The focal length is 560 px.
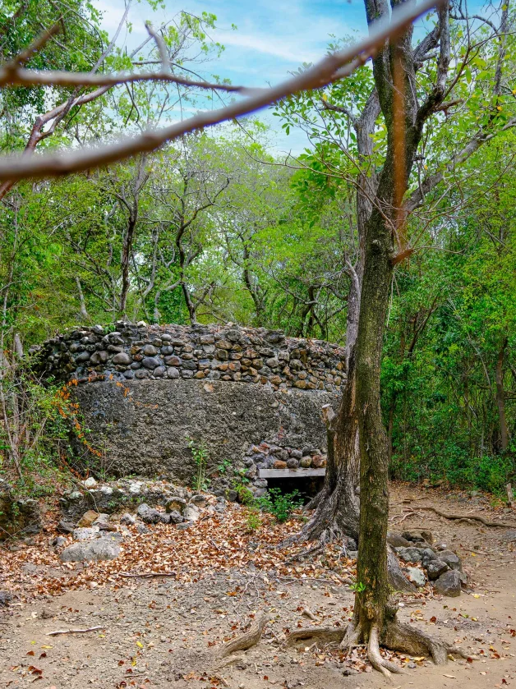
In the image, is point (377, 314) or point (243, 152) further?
point (243, 152)

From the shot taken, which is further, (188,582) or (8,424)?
(8,424)

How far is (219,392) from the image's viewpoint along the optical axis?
844 cm

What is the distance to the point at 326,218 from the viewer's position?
1290 centimetres

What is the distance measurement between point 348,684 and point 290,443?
5354 mm

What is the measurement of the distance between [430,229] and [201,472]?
250 inches

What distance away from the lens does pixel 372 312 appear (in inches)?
158

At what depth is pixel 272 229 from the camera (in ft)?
44.7

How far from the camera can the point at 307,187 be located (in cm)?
601

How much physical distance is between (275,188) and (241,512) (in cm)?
1008

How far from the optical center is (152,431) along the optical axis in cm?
794

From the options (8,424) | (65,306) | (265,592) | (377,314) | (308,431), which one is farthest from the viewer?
(65,306)

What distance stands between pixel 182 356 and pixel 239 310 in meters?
8.83

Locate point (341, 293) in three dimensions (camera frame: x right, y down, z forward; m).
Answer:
(2.00, -1.23, 13.39)

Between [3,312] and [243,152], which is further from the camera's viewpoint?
[243,152]

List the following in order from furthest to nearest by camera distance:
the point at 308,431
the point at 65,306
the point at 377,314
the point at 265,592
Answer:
the point at 65,306
the point at 308,431
the point at 265,592
the point at 377,314

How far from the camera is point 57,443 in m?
7.84

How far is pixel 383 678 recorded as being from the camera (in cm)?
346

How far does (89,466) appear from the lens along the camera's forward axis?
770cm

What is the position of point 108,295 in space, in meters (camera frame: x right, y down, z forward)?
(-3.97, -1.31, 14.79)

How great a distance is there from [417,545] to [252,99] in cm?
624

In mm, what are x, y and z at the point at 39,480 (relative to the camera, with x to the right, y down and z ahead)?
(-2738, 1711, 6984)

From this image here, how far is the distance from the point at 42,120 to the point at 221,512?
16.7 feet
